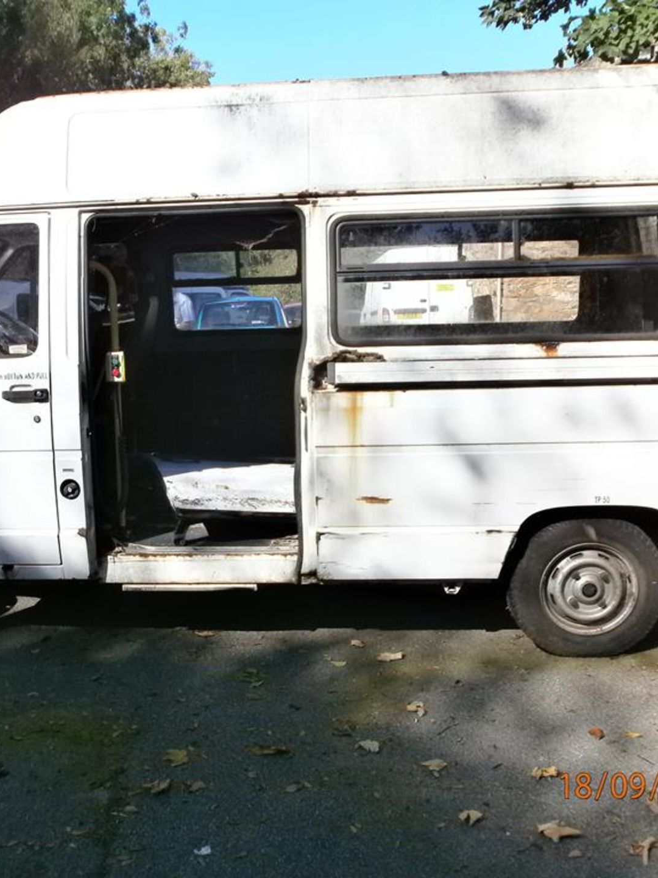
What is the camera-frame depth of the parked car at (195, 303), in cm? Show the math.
Edge pixels: (172, 296), (226, 296)
Actual span across the line of sight ~ 35.6 cm
Span in pixels = 226 - 172 = 54 px
Focal length ~ 1010 px
Depth = focal length * actual span / span in pixels = 1010 * 35.6 / 54 = 665.9 cm
